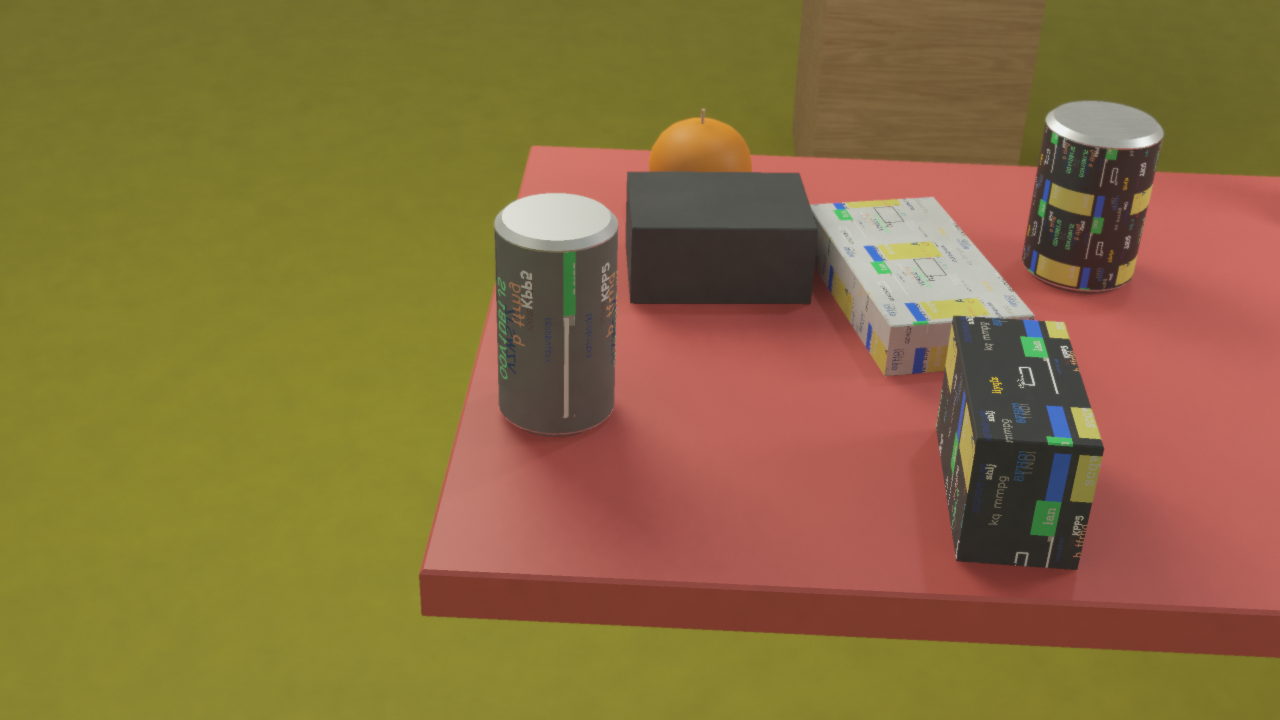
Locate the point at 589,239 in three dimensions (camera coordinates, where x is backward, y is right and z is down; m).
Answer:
(-0.794, -0.026, -0.063)

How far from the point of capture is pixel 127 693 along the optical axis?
168.6cm

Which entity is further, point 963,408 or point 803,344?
point 803,344

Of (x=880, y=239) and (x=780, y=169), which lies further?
(x=780, y=169)

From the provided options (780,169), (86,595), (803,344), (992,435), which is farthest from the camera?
(86,595)

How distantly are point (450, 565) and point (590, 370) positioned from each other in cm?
14.1

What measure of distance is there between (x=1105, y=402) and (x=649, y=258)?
291mm

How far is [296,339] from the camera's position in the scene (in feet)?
7.73

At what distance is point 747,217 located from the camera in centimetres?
97.5

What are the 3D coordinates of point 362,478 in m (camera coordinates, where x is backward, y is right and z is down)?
(-2.046, -0.372, 0.159)

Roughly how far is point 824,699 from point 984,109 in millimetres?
1209

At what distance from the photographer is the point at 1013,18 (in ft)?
8.07

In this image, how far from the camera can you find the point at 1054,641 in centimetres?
75.3

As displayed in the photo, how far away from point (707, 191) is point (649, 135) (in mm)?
2112

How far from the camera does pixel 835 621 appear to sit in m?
0.75

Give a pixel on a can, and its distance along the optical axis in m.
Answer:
(556,313), 0.807 m

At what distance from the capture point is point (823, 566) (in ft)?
2.49

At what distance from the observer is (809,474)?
827 millimetres
